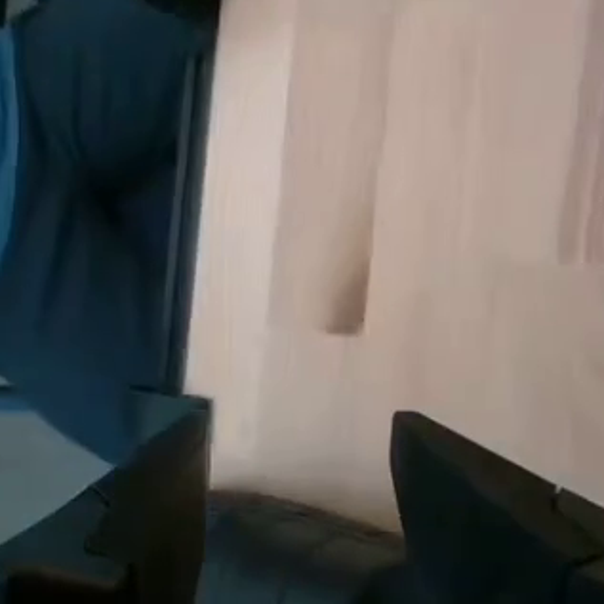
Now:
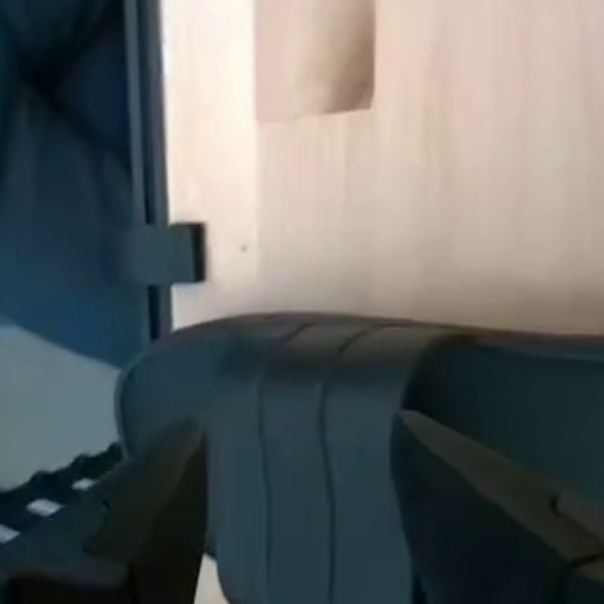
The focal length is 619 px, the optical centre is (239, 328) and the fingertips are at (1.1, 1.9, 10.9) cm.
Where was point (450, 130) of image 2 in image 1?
[424, 367]
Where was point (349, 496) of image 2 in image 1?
out of view
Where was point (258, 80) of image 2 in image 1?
[273, 291]
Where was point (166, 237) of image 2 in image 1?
[179, 402]
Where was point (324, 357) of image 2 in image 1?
[295, 551]
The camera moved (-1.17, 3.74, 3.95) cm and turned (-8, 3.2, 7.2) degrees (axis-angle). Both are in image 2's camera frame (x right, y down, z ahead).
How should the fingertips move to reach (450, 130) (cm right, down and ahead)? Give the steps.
Same point in image 1: (424, 367)
Lens distortion: small
Without the rotation = (424, 367) rotated by (8, -3.2, -7.2) degrees = (386, 260)
Parallax in y = 260 - 130 = 130 px
Pixels from centre = 260 - 328 = -68 px
Depth = (focal length * move down - pixels from centre * move ahead) / parallax = (619 * 3.74 - (-68) * 3.95) / 130 = (2315.06 - (-268.6)) / 130 = 2583.66 / 130 = 19.9 cm
Right of the camera = (x - centre x) * depth / focal length = (450 - 239) * 19.9 / 619 = 6.8 cm
Down from the camera = (y - centre y) * depth / focal length = (130 - 328) * 19.9 / 619 = -6.4 cm
Offset = (right, down, depth) - fingertips = (6.8, -6.4, 19.9) - (1.1, 1.9, 10.9) = (5.7, -8.3, 9.0) cm
If I closed now, would that point be between the fingertips? no
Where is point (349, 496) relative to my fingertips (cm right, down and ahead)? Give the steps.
Same point in image 1: out of view, so can't triangulate
Estimated depth: about 16.5 cm
Right of the camera = (x - centre x) * depth / focal length = (349 - 239) * 16.5 / 619 = 2.9 cm
Down from the camera = (y - centre y) * depth / focal length = (496 - 328) * 16.5 / 619 = 4.5 cm
Offset = (right, down, depth) - fingertips = (2.9, 4.5, 16.5) - (1.1, 1.9, 10.9) = (1.8, 2.6, 5.6) cm
If I closed now, would that point be between the fingertips? no
